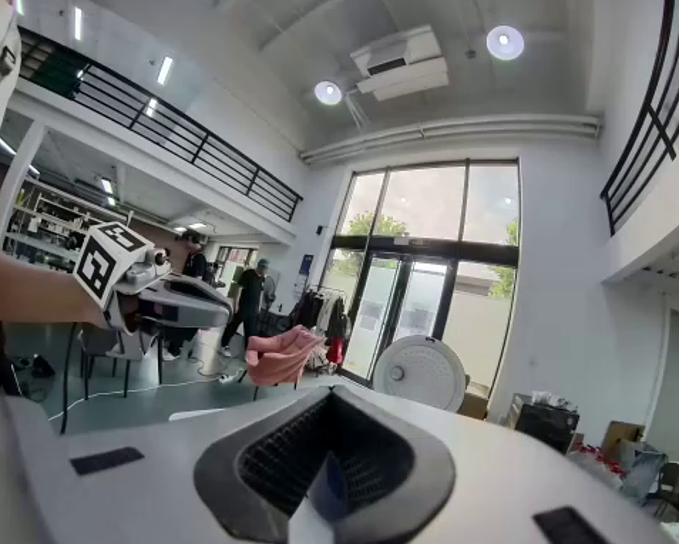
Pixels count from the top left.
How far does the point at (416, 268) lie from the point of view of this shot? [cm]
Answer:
The depth is 357.2 cm.
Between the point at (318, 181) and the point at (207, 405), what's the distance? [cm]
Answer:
Around 503.8 cm, point to point.
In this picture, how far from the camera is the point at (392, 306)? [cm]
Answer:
I'd say 358.2 cm.
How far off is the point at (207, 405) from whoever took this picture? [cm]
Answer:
Approximately 160.3 cm.
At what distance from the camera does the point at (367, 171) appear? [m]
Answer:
Approximately 4.773 m.
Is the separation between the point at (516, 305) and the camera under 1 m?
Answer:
No
